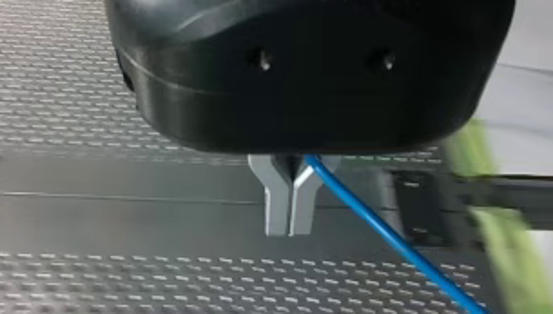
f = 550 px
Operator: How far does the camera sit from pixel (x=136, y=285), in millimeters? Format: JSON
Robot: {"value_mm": 477}
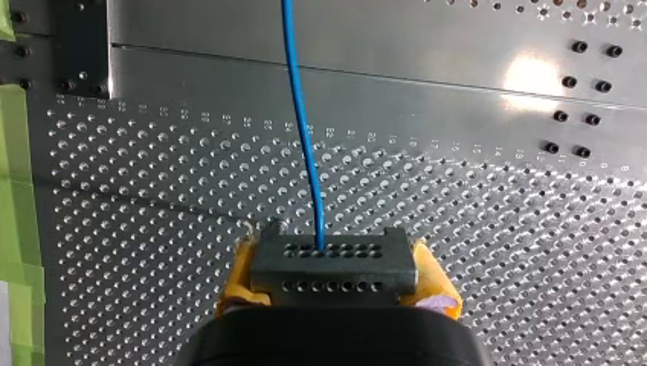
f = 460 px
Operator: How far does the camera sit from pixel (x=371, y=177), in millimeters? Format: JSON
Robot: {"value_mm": 450}
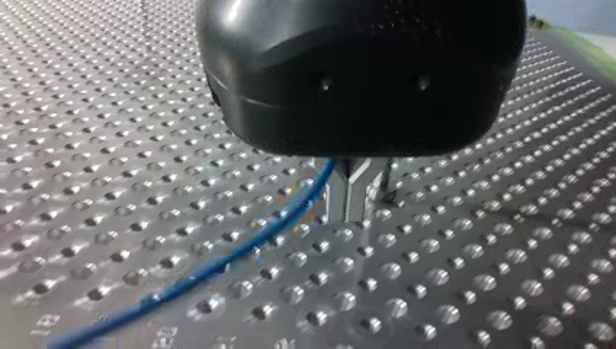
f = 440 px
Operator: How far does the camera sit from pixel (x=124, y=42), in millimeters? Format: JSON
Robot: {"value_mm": 400}
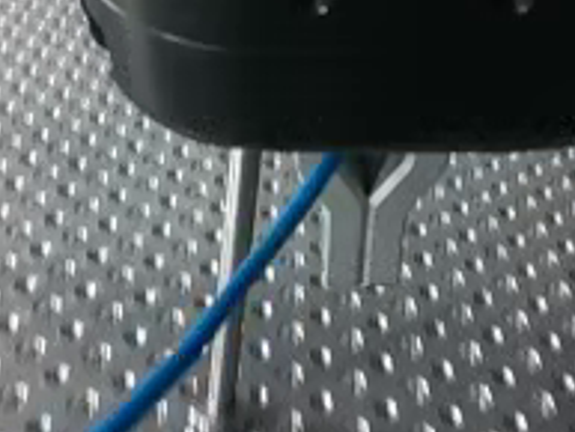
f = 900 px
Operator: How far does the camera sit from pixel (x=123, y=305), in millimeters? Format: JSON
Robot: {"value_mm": 301}
